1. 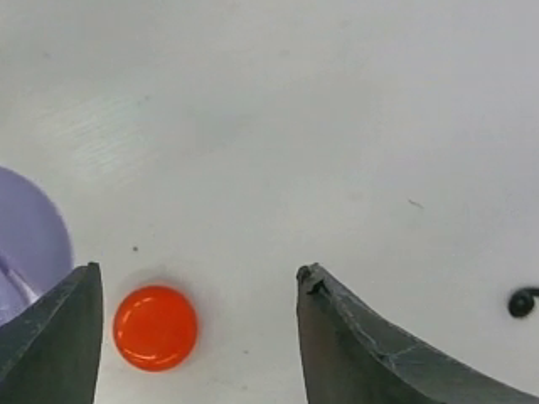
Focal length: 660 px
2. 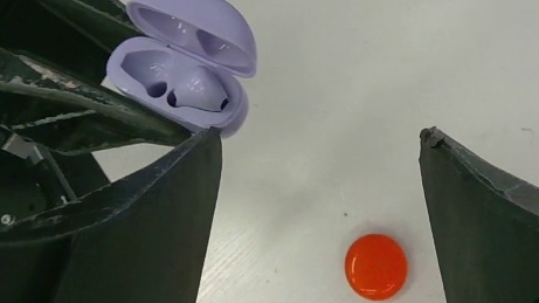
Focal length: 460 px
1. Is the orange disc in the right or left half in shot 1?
left
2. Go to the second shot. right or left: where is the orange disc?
right
